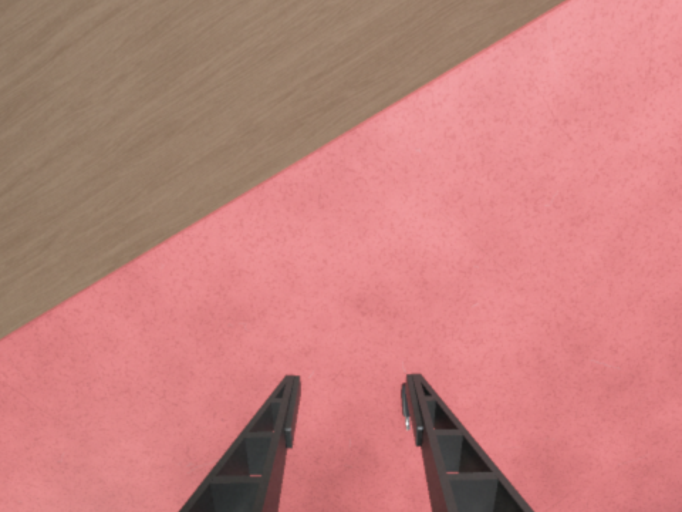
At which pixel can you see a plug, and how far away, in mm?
(404,407), 318 mm

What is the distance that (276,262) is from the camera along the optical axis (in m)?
0.291

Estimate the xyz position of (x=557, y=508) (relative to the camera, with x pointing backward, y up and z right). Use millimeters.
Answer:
(-357, -213, 183)

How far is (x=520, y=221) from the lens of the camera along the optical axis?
0.924 ft

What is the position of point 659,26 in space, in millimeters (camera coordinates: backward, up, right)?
(-248, 124, 174)

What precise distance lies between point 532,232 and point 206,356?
0.234 metres

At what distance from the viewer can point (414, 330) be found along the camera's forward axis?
30.6cm

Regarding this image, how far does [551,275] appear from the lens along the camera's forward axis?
0.293 meters

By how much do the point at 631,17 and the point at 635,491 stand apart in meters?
0.352

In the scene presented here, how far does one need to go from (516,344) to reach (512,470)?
0.378 ft

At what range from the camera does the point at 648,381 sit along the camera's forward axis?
1.045 ft

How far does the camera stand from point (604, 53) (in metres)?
0.252

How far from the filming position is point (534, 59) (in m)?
0.253

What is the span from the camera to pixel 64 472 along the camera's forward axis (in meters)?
0.345
